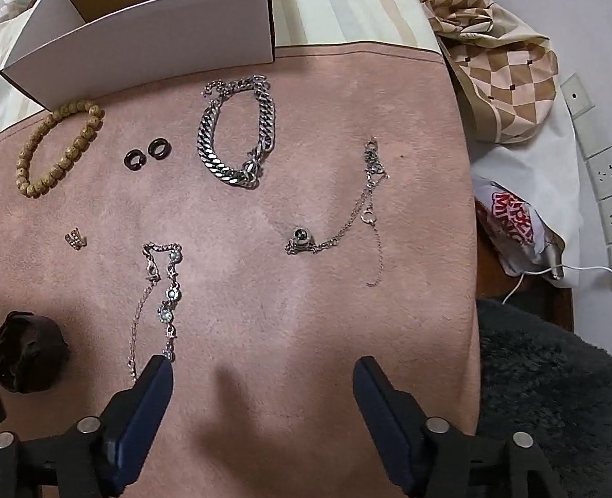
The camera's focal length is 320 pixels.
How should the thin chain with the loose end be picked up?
It should be gripped gently and lifted slowly so that the fine links do not tangle or break.

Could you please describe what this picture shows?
Several pieces of jewellery, including chains, a beaded bracelet and two dark rings, are spread out on a pinkish surface near a white box, with two dark gripper fingers in the foreground.

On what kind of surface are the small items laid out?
A pinkish-brown covering with a stitched edge.

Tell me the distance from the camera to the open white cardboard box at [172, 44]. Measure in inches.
Around 6.1 inches.

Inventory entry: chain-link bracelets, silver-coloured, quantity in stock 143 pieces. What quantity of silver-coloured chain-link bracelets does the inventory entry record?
143 pieces.

